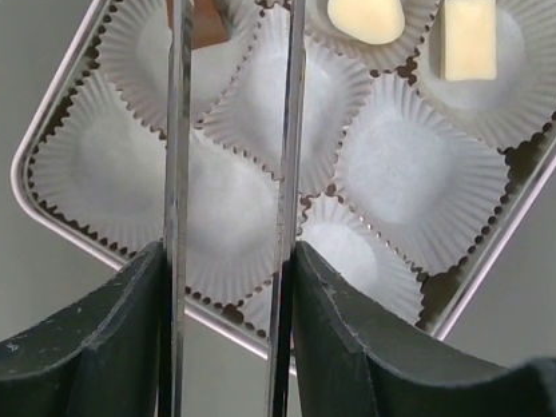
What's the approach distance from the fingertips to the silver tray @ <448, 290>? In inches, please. Roughly 0.9 inches ahead of the tips.
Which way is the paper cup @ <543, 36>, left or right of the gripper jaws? Hmm, right.
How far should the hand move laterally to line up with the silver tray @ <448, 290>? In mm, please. About 89 millimeters right.
